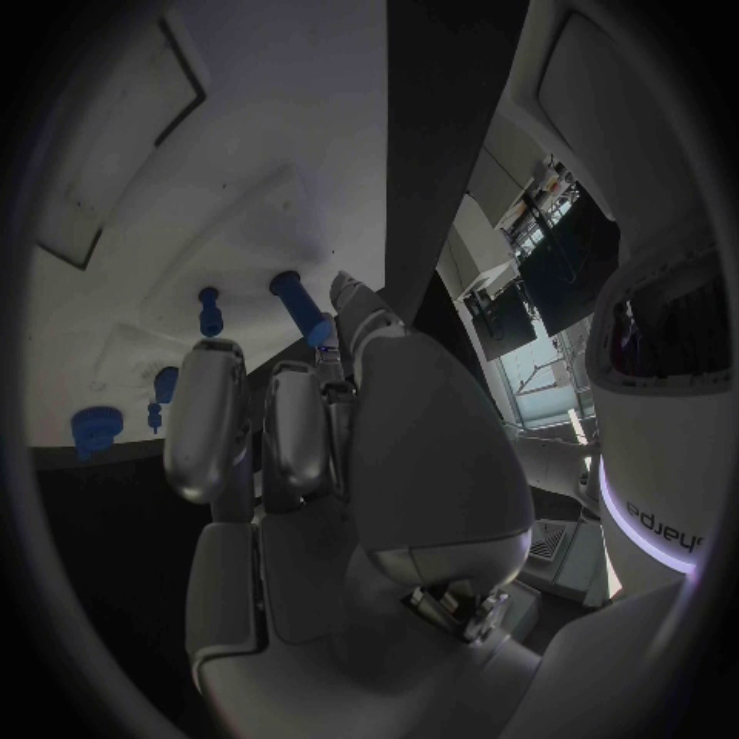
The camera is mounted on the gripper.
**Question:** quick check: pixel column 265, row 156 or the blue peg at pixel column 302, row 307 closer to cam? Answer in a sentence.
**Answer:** Out of pixel column 265, row 156 and the blue peg at pixel column 302, row 307, closest to the camera is pixel column 265, row 156.

